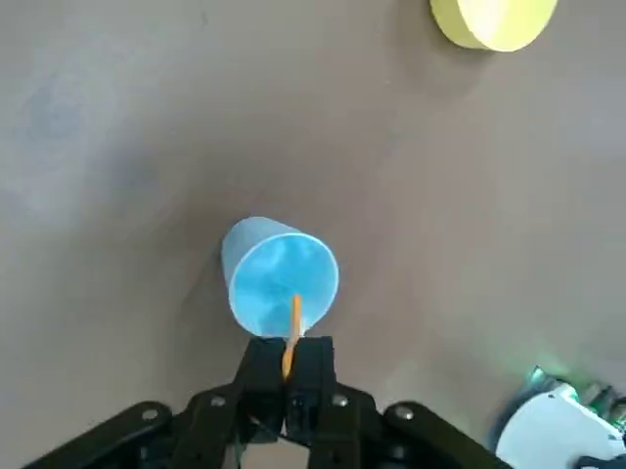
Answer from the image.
What's the range from the camera to the surface at x=266, y=402? Roughly is fine.

11 cm

What's the range from the camera to the blue IKEA cup near x=280, y=276? Roughly is fine.

32 cm

What's the range from the camera to the surface at x=157, y=182? Roughly is fine.

28 cm

